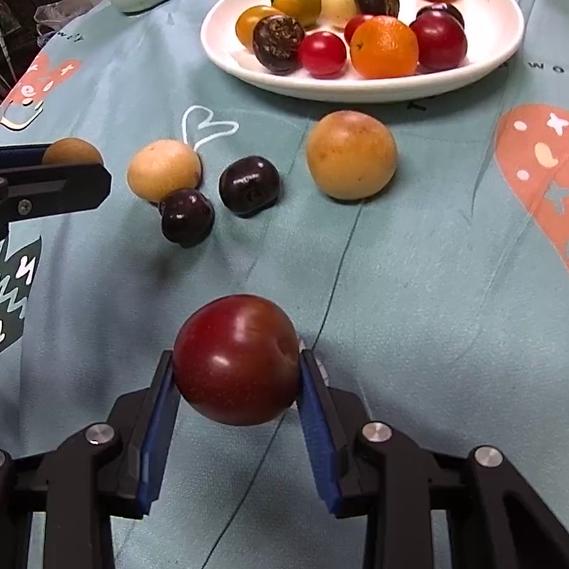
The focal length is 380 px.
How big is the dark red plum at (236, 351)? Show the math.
Physical size ≈ 3.8 cm
Edge pixels: (236, 294), (236, 426)
Size in the image = 426 - 294 = 132 px
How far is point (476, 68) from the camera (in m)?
0.157
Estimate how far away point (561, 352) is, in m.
0.119
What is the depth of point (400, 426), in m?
0.134
